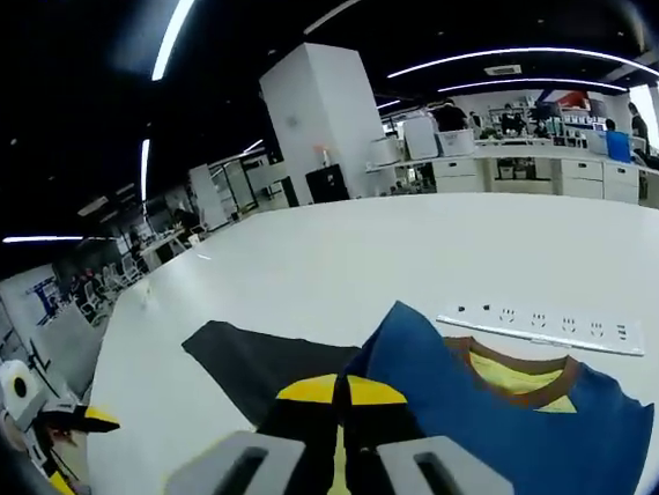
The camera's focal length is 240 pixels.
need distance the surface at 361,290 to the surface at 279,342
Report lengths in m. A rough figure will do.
I'd say 0.15 meters.
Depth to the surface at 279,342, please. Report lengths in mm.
Approximately 316 millimeters.
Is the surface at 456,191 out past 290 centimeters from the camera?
no
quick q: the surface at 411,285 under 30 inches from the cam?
yes
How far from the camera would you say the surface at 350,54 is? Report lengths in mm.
The depth is 2317 millimeters.
